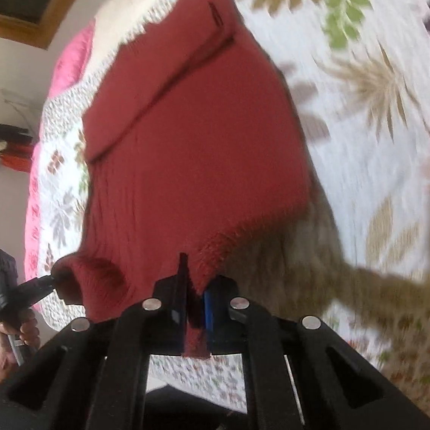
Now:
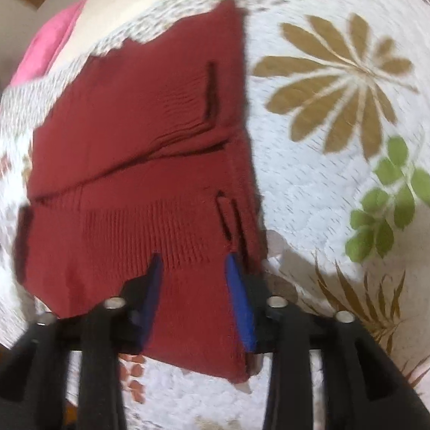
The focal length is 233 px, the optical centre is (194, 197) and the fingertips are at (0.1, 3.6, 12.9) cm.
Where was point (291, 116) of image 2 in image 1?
[266, 7]
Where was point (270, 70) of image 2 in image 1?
out of view
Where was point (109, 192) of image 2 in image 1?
[164, 113]
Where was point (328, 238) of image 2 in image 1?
[316, 47]
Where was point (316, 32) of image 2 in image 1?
out of view
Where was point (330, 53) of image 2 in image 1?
out of view
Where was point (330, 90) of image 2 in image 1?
out of view
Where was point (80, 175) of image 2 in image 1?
[135, 110]
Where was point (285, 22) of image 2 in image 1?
out of view
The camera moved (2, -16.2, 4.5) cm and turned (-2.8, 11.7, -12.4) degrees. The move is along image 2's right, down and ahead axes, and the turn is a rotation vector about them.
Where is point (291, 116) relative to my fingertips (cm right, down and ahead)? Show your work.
Match in image 1: (266, 7)
Lens distortion: too large to triangulate
Depth ≈ 16.9 cm
Right of the camera ≈ 7.9 cm
Down from the camera ≈ -6.6 cm
From the fingertips = (right, down, depth) − fingertips = (7.9, -6.6, 16.9) − (0.1, 3.6, 12.9) = (7.8, -10.2, 4.0) cm
Between the fingers? no
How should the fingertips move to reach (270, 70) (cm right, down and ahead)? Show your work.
Match in image 1: out of view, so can't triangulate
Depth ≈ 17.7 cm
Right of the camera ≈ 6.8 cm
Down from the camera ≈ -11.4 cm
From the fingertips = (right, down, depth) − fingertips = (6.8, -11.4, 17.7) − (0.1, 3.6, 12.9) = (6.7, -15.0, 4.8) cm
Between the fingers? no
